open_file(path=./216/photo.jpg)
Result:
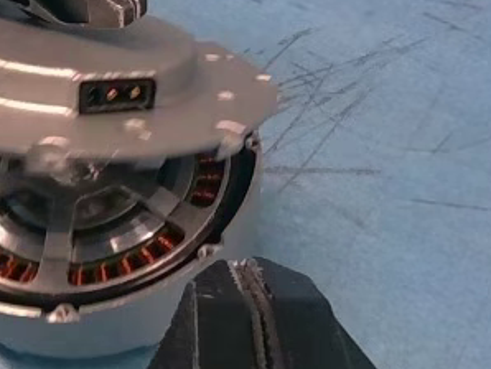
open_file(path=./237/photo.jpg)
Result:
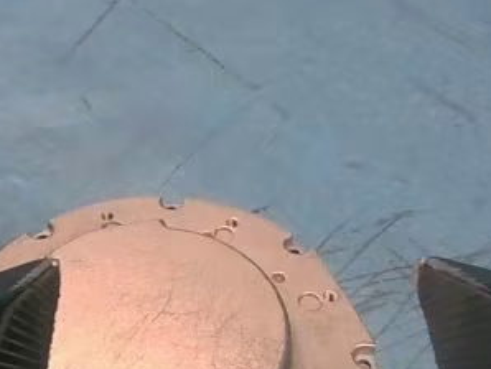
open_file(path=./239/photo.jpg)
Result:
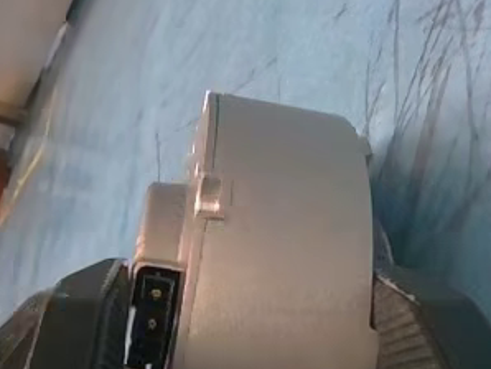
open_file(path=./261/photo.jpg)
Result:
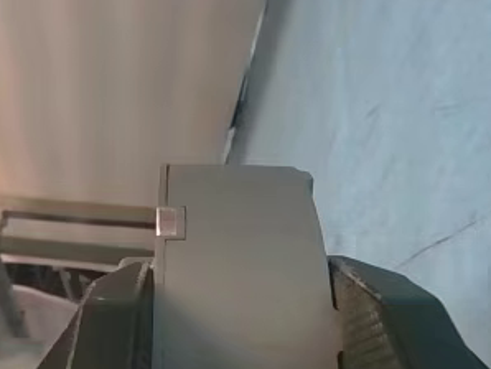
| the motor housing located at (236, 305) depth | 0.089 m |
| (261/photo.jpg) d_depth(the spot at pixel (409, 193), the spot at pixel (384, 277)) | 0.182 m |
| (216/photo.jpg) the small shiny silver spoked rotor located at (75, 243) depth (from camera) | 0.151 m |
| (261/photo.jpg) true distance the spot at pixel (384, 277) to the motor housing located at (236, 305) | 0.020 m |
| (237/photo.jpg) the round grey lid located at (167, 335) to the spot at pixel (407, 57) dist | 0.189 m |
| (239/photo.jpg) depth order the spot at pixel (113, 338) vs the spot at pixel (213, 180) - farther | the spot at pixel (213, 180) |
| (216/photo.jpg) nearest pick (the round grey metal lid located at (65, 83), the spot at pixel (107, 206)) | the round grey metal lid located at (65, 83) |
